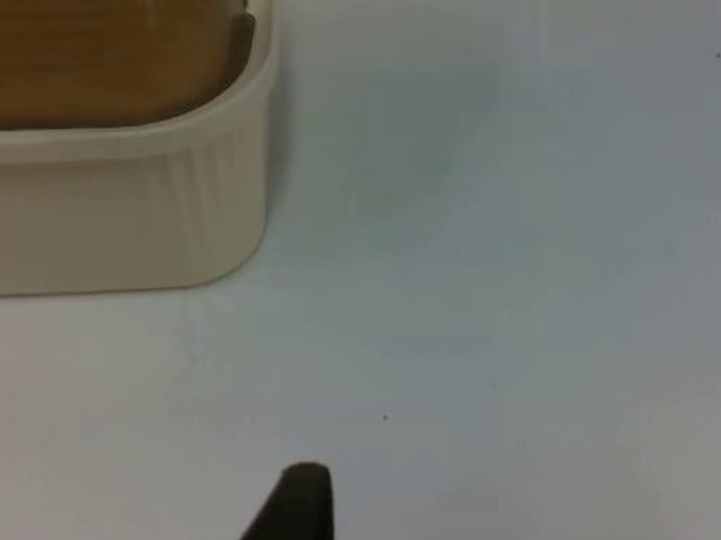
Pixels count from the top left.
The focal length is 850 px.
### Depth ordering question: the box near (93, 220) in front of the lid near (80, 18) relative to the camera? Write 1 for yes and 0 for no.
0

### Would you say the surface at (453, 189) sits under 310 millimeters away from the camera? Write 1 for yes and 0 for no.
0

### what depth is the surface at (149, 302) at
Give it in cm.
49.7 centimeters

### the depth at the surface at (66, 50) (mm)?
385 millimeters

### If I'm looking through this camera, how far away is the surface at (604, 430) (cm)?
43.6 centimeters

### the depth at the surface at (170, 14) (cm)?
39.8 centimeters

